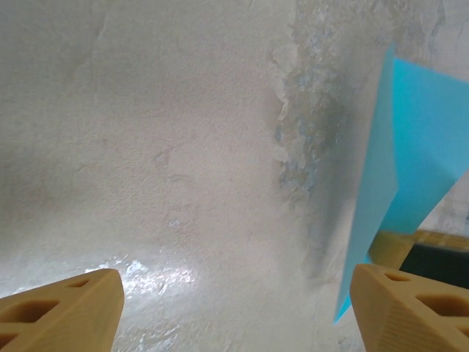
left/right + up/down from the gripper's centerline to the paper plane at (418, 147)
Measure in centimetres. -> right: 13.1 cm and up: 0.1 cm
Tell me how much farther the gripper must advance to line up with the paper plane at (418, 147). Measure in centimetres. -> 12.1 cm
